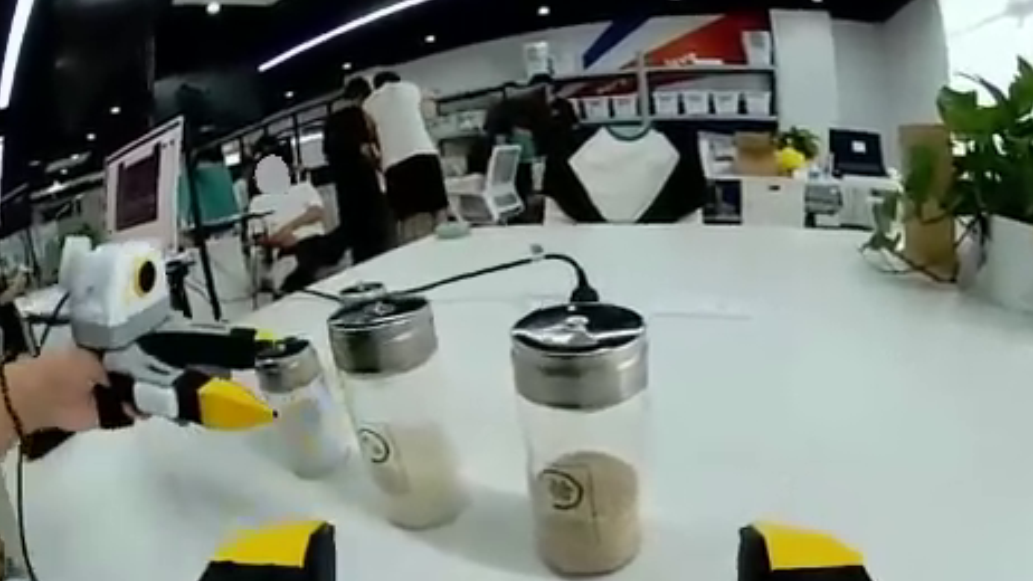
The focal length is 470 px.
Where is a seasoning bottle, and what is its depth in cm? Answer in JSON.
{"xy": [577, 354], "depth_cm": 16.2}
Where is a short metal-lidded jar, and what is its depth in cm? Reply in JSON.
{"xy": [305, 436], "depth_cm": 27.3}
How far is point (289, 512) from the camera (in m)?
0.252
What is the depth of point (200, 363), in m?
0.275
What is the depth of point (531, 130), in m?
3.690
